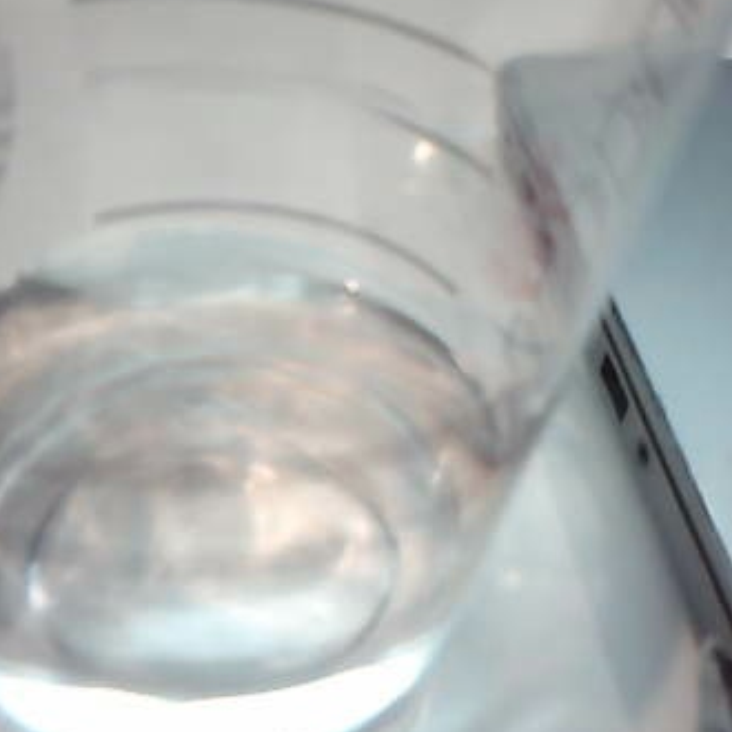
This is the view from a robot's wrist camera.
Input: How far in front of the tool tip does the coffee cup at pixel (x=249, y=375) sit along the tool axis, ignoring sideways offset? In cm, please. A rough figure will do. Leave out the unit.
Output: 8
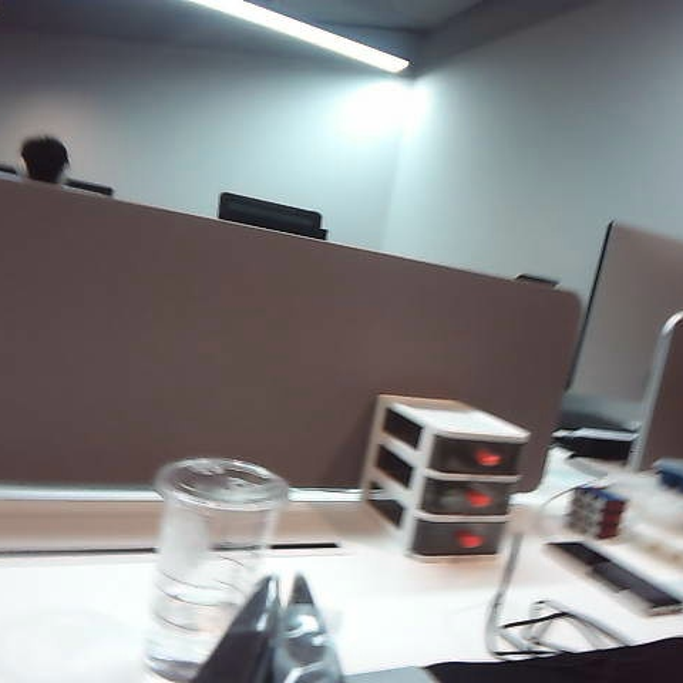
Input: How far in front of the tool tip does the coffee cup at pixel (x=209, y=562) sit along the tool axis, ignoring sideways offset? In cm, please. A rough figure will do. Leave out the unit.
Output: 24
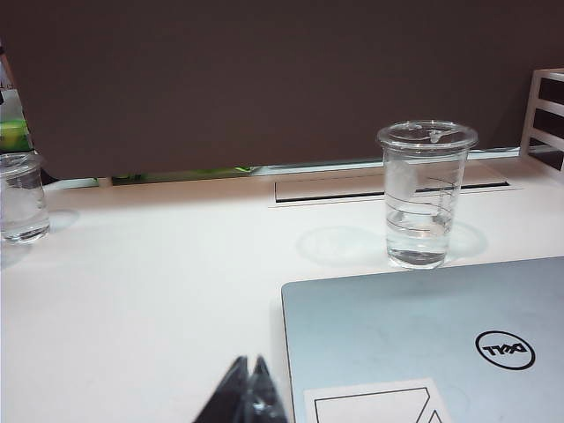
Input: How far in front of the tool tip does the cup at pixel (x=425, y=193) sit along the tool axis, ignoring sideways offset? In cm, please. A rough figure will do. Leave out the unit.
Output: 29
